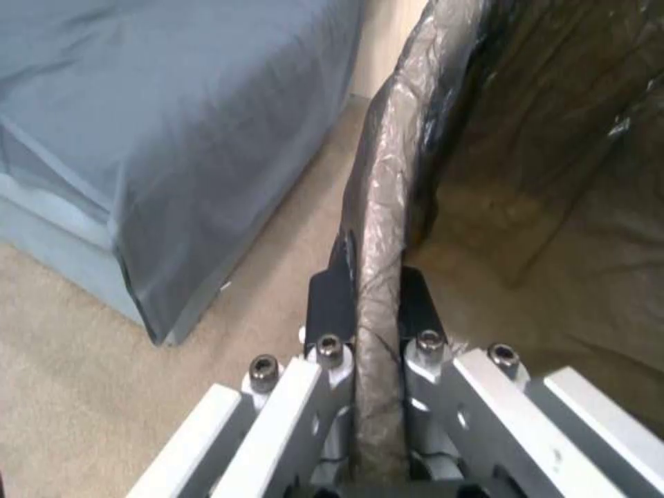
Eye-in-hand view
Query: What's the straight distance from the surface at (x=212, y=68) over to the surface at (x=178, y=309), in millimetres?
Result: About 260 mm.
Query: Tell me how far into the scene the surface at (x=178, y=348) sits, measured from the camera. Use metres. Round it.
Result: About 0.59 m.
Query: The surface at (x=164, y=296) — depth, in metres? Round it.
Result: About 0.44 m.
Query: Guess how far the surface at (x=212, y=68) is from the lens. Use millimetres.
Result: About 486 mm.
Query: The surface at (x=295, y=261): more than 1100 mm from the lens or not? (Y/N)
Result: N.
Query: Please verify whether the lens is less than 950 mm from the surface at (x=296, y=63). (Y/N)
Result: Y.
